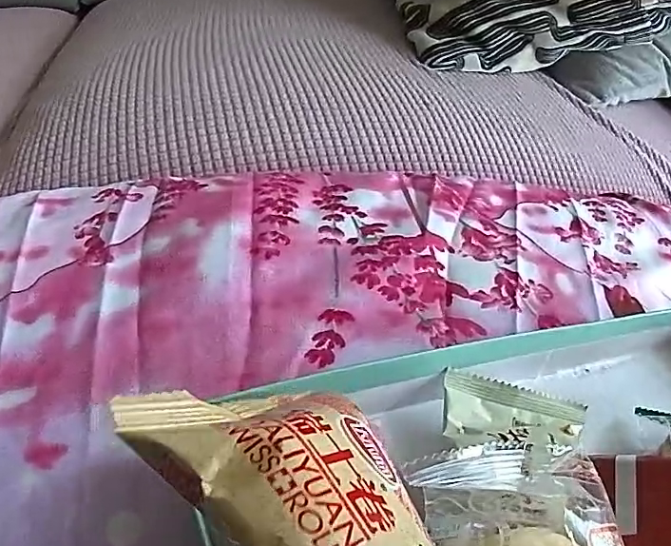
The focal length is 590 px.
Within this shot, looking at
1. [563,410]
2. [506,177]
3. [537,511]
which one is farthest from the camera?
[506,177]

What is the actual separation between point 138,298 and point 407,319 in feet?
0.416

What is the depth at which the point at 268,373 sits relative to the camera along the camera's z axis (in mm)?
241

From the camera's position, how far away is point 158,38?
52.3 cm

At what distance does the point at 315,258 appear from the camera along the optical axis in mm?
298

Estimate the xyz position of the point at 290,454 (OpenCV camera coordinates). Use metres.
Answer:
(-0.008, 0.033, 0.103)

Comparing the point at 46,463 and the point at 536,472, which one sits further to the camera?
the point at 46,463

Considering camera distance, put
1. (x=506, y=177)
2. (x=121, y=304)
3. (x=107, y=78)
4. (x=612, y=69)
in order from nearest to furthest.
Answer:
1. (x=121, y=304)
2. (x=506, y=177)
3. (x=107, y=78)
4. (x=612, y=69)

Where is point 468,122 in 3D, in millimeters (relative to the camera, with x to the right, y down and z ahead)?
(104, -128, 461)

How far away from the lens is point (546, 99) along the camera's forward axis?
0.515m

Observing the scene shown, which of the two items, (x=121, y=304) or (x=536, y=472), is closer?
(x=536, y=472)

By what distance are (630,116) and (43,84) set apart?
0.584 metres

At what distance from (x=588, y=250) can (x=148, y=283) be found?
0.879 feet

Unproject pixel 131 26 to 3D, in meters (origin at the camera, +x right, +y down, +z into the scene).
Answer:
(-0.218, -0.283, 0.574)

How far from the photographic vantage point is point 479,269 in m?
0.315

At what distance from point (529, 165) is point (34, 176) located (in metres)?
0.362

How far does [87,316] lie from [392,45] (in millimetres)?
406

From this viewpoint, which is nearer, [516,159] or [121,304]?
[121,304]

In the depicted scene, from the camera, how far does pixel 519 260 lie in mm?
330

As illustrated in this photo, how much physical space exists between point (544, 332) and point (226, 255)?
0.154 metres

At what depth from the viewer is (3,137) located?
1.504ft

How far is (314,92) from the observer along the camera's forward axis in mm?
448

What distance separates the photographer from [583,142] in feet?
1.604
